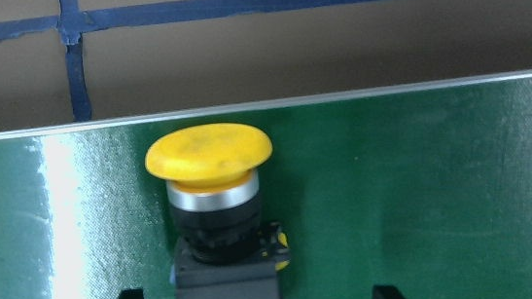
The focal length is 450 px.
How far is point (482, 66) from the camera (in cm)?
22.6
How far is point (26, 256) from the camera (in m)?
0.169
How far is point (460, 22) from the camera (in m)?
0.222
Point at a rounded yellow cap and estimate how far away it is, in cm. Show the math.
Pixel: (208, 155)
Endpoints: (145, 162), (271, 149)
Size in pixels = √((271 − 145)² + (162 − 149)²) = 127 px
Real size ≈ 4.4 cm
Distance = focal length × real size / size in pixels = 450 × 4.4 / 127 = 15.6 cm
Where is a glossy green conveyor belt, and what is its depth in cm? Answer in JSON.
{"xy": [403, 189], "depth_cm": 16.4}
